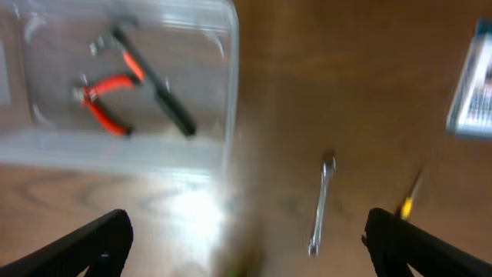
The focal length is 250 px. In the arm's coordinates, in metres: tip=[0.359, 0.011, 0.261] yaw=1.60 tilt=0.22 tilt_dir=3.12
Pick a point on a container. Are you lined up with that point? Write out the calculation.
Container: at (183, 35)
Spot straight below the gripper: (242, 123)
Offset right in the picture ≈ -0.081 m
Offset up in the picture ≈ 0.119 m
Picture right, in the arm's axes = (cos(yaw), sin(yaw)) = (cos(1.60), sin(1.60)) = (-0.029, 1.000)
Picture up, in the arm's axes = (-sin(yaw), cos(yaw)) = (-1.000, -0.029)
Move = offset right * picture right + offset up * picture up = -0.081 * (-0.029, 1.000) + 0.119 * (-1.000, -0.029) = (-0.117, -0.084) m
New position = tip + move = (0.359, 0.011) + (-0.117, -0.084) = (0.242, -0.073) m
Distance to move = sqrt((-0.117)^2 + (-0.084)^2) = 0.144 m
Lined up (within 0.02 m)? 0.144 >= 0.02, so no
